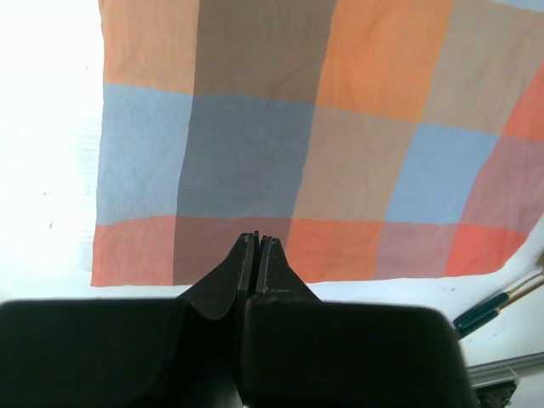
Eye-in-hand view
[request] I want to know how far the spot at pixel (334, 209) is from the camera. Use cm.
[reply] Approximately 31.3cm.
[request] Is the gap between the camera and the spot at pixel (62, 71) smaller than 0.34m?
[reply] yes
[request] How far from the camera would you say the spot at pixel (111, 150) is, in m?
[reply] The spot at pixel (111, 150) sits about 0.230m away.
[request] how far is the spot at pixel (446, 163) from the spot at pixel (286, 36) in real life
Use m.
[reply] The distance is about 0.203m.
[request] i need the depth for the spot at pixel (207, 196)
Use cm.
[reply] Approximately 27.1cm.
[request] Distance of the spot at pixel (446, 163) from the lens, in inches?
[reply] About 12.9in.
